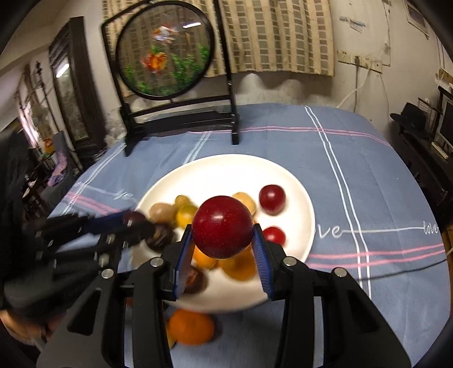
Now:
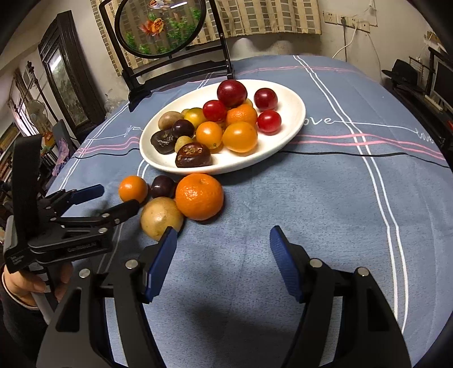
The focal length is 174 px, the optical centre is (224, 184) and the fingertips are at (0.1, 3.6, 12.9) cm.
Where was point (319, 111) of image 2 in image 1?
[328, 213]
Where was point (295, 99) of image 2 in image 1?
[304, 201]
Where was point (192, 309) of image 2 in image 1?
out of view
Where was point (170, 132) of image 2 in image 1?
[162, 230]
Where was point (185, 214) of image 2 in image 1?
[178, 340]
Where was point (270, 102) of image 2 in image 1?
[277, 204]
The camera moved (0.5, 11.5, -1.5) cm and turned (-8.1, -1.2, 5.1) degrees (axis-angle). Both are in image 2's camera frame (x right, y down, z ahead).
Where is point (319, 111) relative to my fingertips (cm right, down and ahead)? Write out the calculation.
In image 1: (328, 213)
Lens distortion: too large to triangulate
Estimated depth ≈ 23.2 cm
Right of the camera ≈ 15.2 cm
Down from the camera ≈ -11.7 cm
From the fingertips = (right, down, depth) - fingertips = (15.2, -11.7, 23.2) - (0.1, 3.6, 12.9) = (15.1, -15.3, 10.3) cm
Is that point where the fingertips would close? no
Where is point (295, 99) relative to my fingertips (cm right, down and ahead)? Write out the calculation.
In image 1: (304, 201)
Lens distortion: too large to triangulate
Estimated depth ≈ 22.6 cm
Right of the camera ≈ 10.8 cm
Down from the camera ≈ -13.0 cm
From the fingertips = (right, down, depth) - fingertips = (10.8, -13.0, 22.6) - (0.1, 3.6, 12.9) = (10.7, -16.6, 9.7) cm
Is that point where the fingertips would close? no
